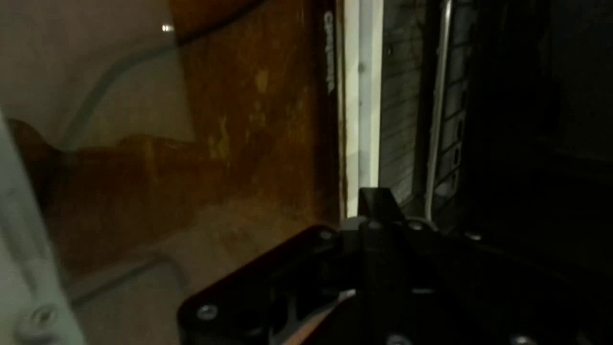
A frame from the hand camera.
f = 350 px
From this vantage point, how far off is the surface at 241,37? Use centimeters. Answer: Approximately 16.7 cm
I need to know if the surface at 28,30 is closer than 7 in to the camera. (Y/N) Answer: Y
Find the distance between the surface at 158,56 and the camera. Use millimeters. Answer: Approximately 141 mm
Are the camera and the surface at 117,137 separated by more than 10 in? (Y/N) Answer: N
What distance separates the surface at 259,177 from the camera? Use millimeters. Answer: Approximately 199 mm
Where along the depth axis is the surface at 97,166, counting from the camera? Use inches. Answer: Approximately 5.3 in
